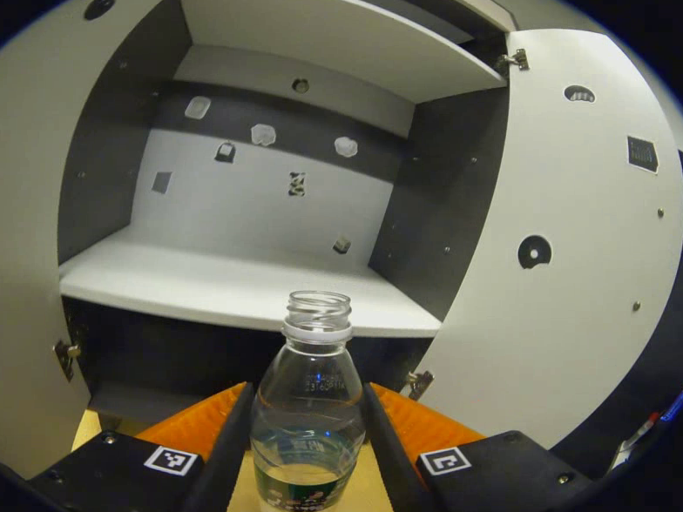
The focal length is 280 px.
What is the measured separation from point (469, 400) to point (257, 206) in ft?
1.533

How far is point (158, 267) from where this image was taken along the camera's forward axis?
0.270 meters

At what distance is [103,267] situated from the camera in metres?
0.216

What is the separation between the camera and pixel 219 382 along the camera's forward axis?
33.3 cm

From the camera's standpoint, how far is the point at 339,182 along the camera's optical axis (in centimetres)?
50.7

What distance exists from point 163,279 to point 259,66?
1.448ft

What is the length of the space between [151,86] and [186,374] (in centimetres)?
49.3

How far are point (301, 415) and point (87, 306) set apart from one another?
324 mm

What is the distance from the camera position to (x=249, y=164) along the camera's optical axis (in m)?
0.441

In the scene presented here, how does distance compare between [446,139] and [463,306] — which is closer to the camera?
[463,306]

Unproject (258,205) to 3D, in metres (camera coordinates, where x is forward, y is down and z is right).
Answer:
(0.474, -0.103, -0.147)

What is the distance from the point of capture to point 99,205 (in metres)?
0.253

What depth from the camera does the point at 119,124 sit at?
0.229 m

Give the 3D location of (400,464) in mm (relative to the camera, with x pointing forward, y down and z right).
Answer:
(65, 77, 22)

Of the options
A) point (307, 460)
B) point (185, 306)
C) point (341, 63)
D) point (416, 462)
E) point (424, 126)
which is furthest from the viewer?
point (424, 126)

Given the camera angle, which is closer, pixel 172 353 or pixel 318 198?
pixel 172 353

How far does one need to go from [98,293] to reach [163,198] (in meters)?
0.296

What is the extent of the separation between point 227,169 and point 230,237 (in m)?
0.141

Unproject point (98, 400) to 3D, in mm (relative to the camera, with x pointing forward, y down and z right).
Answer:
(198, 203, -293)

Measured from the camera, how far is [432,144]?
1.479ft

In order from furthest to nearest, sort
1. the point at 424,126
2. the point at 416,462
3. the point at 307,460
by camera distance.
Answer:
the point at 424,126, the point at 307,460, the point at 416,462

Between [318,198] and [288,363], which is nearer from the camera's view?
[288,363]

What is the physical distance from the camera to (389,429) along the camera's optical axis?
0.297ft
